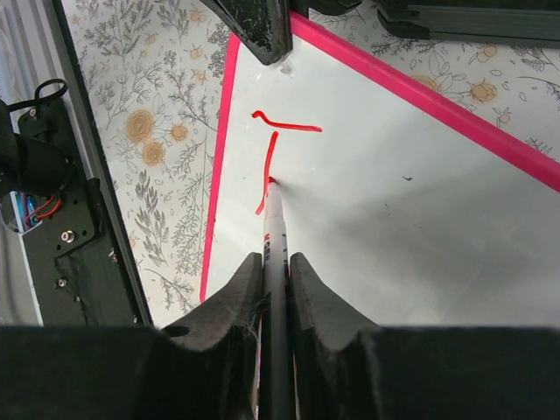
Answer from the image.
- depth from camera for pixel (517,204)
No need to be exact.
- 5in
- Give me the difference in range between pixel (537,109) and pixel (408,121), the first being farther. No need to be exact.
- 7in
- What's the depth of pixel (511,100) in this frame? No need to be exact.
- 13in
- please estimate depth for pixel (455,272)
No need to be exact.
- 6in
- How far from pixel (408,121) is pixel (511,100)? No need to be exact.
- 10in
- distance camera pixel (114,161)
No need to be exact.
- 17in
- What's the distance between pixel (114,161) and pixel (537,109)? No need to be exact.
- 17in
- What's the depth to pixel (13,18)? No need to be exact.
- 21in
